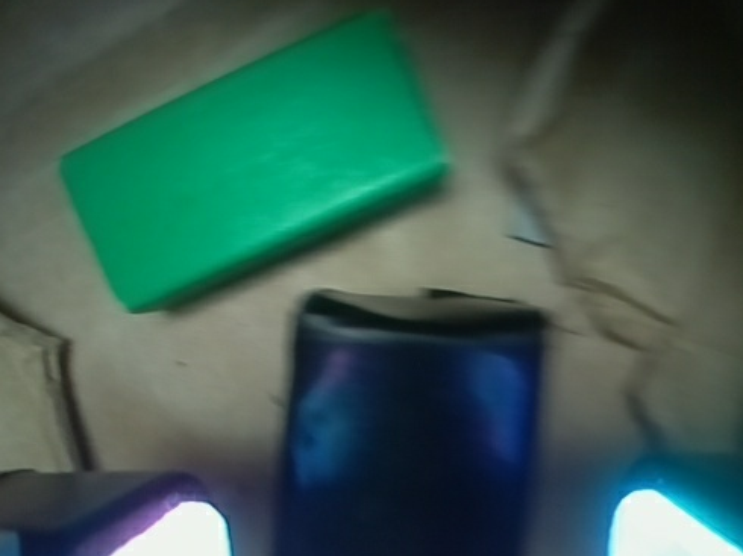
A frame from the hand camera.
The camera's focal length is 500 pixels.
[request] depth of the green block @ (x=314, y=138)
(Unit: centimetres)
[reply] 8.0 cm.
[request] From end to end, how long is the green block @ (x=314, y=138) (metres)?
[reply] 0.059 m.
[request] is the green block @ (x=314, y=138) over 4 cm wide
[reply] No.
